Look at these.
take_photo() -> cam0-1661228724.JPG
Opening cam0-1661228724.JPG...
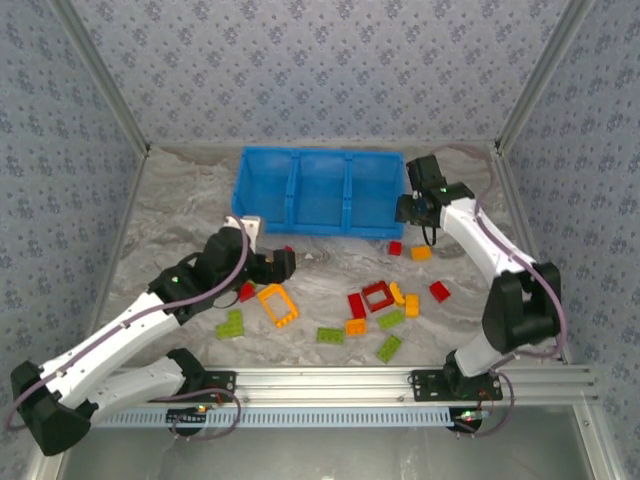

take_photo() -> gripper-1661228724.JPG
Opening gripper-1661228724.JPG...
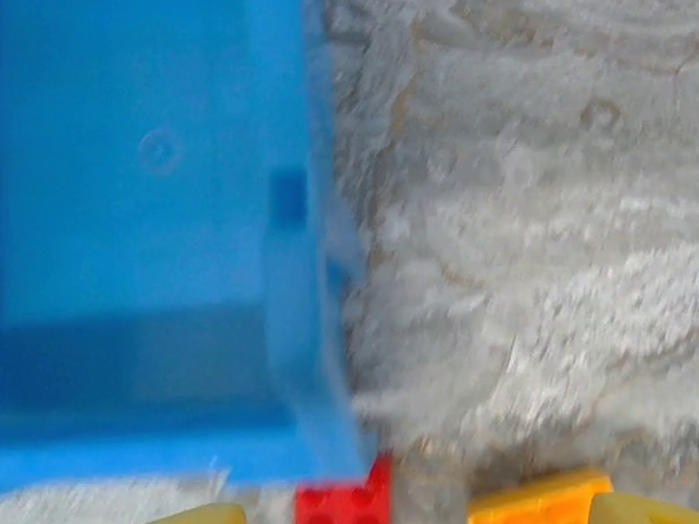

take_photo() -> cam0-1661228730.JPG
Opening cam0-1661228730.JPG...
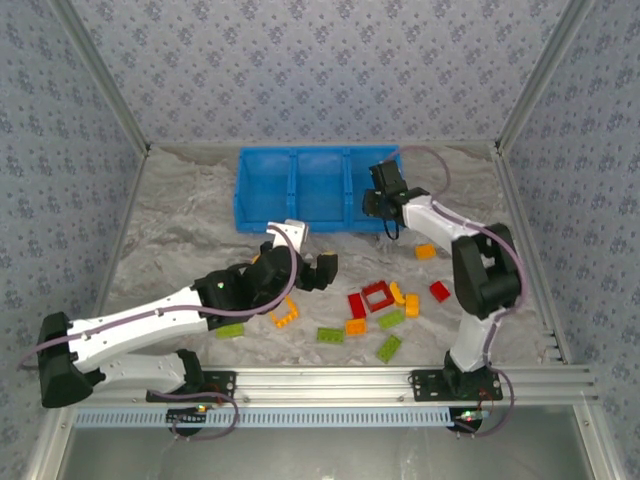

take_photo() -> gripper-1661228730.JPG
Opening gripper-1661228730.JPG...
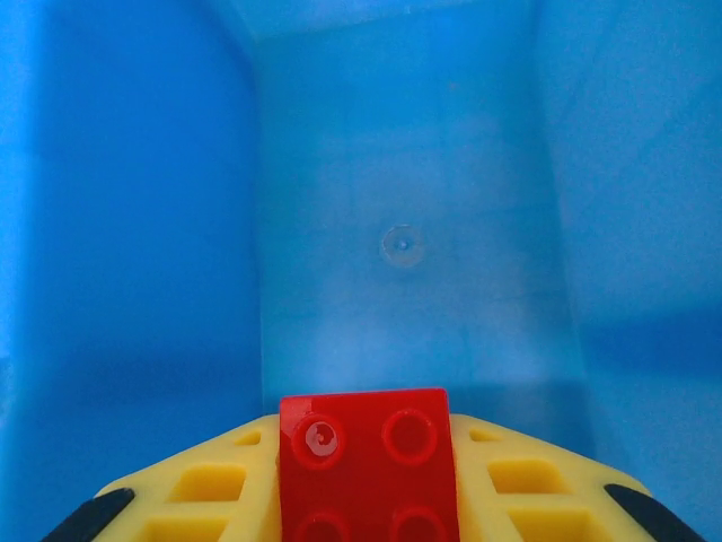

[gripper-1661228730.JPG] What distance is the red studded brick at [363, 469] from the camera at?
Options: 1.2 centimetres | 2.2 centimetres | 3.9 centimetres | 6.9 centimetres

6.9 centimetres

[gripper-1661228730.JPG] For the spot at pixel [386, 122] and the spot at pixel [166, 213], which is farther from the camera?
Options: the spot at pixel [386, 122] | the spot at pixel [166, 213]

the spot at pixel [386, 122]

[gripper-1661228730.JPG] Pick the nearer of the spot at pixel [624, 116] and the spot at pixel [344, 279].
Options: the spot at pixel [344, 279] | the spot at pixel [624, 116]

the spot at pixel [624, 116]

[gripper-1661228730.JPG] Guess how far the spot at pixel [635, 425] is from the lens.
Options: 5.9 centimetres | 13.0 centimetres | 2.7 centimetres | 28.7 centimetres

13.0 centimetres

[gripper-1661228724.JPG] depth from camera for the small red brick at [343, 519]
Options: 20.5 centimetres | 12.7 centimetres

20.5 centimetres

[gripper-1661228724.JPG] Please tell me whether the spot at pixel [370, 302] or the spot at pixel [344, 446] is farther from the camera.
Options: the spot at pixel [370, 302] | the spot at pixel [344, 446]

the spot at pixel [370, 302]

